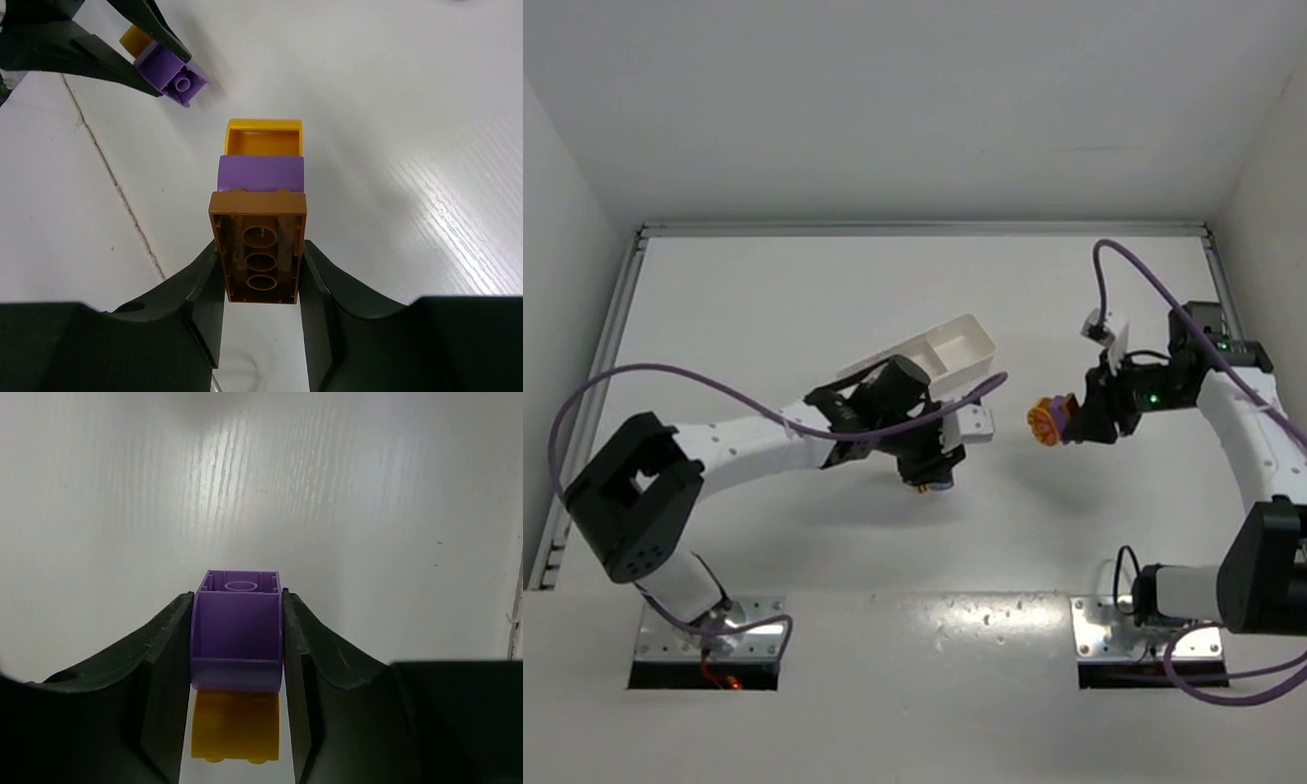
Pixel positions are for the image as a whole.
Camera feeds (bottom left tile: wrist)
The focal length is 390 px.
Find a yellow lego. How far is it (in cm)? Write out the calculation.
Pixel: (235, 725)
Edge pixels: (193, 725), (279, 728)
Span in the image = sqrt((279 - 193)**2 + (728 - 725)**2) = 86 px
Actual span ~ 3.0 cm
Depth = focal length * actual span / span in the image = 390 * 3.0 / 86 = 13.6 cm
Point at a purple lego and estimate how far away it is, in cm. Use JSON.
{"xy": [237, 637], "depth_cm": 13.2}
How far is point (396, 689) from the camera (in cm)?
3.8
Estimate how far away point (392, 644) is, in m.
0.22
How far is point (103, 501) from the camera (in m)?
0.22
